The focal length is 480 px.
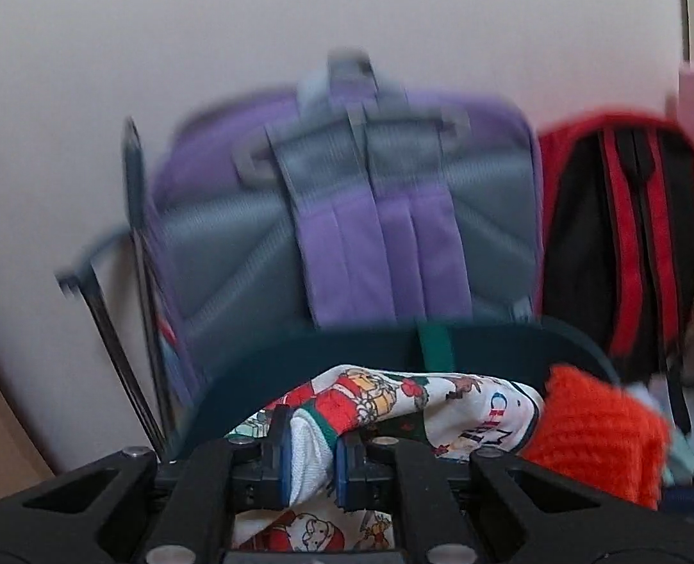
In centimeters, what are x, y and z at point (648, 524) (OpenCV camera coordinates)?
(4.9, 3.7, 5.8)

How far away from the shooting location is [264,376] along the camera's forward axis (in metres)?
0.287

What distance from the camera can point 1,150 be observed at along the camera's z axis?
1.397 feet

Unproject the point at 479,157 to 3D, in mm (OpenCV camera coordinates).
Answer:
(92, -86, 318)

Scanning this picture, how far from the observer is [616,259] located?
0.484 meters

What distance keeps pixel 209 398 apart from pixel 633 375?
539 millimetres

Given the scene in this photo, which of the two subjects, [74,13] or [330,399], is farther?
[74,13]

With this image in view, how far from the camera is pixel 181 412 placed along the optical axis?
1.761 ft

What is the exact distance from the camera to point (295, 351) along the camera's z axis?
291 mm

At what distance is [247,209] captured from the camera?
0.301m

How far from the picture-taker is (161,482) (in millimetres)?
85

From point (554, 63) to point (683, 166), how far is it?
0.209 meters

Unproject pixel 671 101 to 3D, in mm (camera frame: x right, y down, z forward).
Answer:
(451, -251, 518)

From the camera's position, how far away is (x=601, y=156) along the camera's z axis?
1.543 ft

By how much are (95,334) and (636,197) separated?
0.685 m

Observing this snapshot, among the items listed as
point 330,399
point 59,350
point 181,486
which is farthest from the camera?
point 59,350

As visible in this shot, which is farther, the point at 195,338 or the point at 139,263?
the point at 139,263

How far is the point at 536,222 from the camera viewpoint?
361 mm

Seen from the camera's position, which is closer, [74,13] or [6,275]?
[74,13]

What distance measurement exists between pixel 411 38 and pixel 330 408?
1.460 feet

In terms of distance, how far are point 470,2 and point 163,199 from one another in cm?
38.5

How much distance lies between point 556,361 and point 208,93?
0.403 meters

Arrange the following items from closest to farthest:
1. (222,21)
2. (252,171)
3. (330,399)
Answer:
(330,399)
(252,171)
(222,21)
